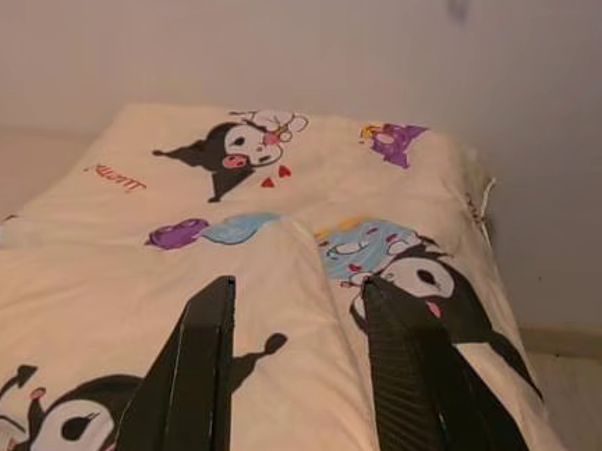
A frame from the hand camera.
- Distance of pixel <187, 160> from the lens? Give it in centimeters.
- 84.8 centimeters.
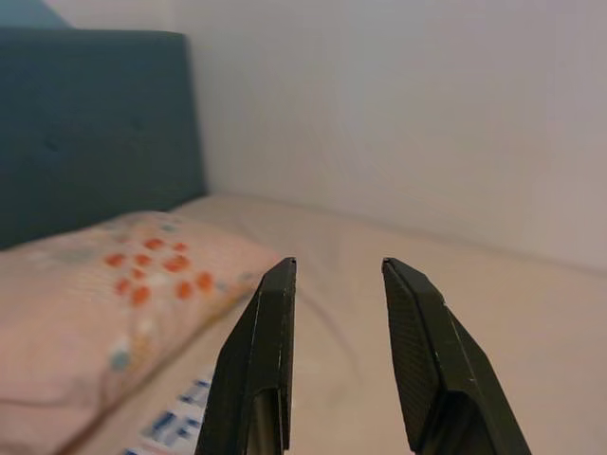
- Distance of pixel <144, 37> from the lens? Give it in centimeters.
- 90.6 centimeters.
